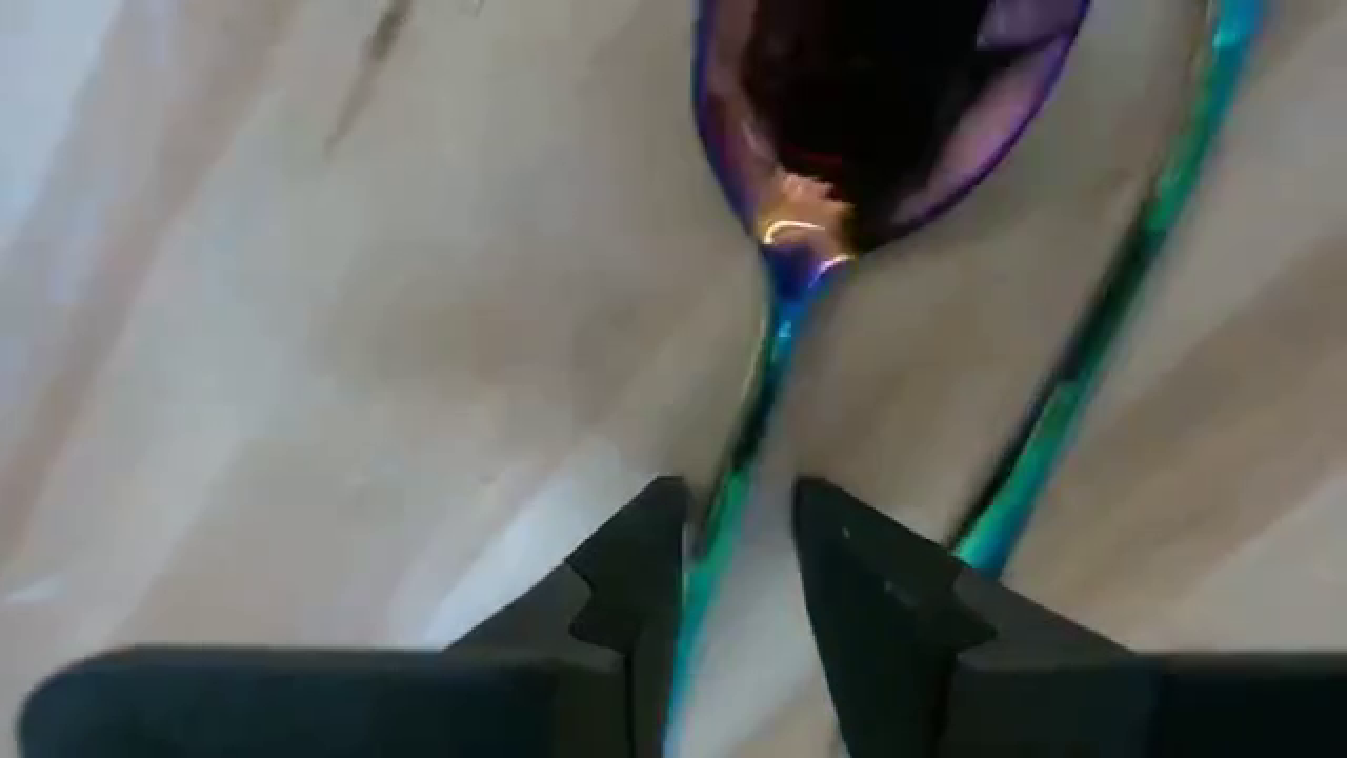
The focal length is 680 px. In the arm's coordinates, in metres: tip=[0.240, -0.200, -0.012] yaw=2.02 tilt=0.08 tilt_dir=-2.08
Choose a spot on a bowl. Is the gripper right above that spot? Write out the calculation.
Bowl: pixel (885, 106)
Spot straight below the gripper: (738, 472)
Offset right in the picture: about 0.019 m
Offset up in the picture: about 0.060 m
Picture right, in the arm's axes = (cos(yaw), sin(yaw)) = (cos(2.02), sin(2.02)) = (-0.434, 0.901)
Picture up, in the arm's axes = (-sin(yaw), cos(yaw)) = (-0.901, -0.434)
Move = offset right * picture right + offset up * picture up = 0.019 * (-0.434, 0.901) + 0.060 * (-0.901, -0.434) = (-0.062, -0.009) m
Target = tip + move = (0.240, -0.200) + (-0.062, -0.009) = (0.178, -0.209) m
Length of the move = sqrt((-0.062)^2 + (-0.009)^2) = 0.063 m
Lined up (within 0.02 m)? 0.063 >= 0.02, so no
